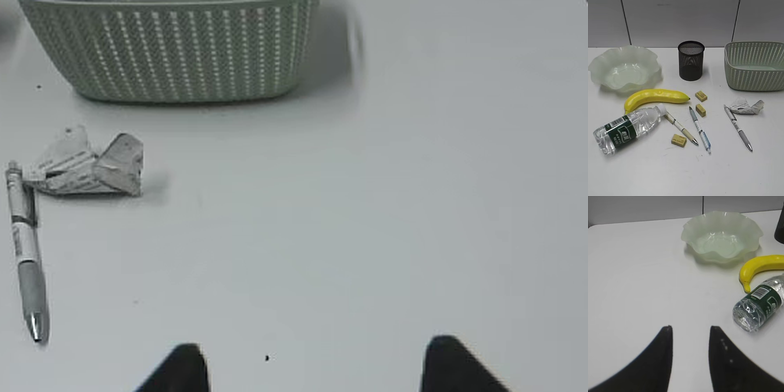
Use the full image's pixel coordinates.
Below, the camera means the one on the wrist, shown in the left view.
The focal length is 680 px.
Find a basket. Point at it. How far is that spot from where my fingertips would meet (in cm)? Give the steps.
Where the fingertips would meet: pixel (317, 390), depth ≈ 12.1 cm
Basket: pixel (169, 16), depth ≈ 43.2 cm
Forward = object depth - fingertip depth = 43.2 - 12.1 = 31.1 cm
Right of the fingertips ≈ -9.7 cm
Down from the fingertips ≈ -17.0 cm
Straight-line distance = √(forward² + right² + down²) = √(31.1² + (-9.7)² + (-17.0)²) = 36.7 cm
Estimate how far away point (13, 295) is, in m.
0.399
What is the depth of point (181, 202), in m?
0.444
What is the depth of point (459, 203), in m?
0.443
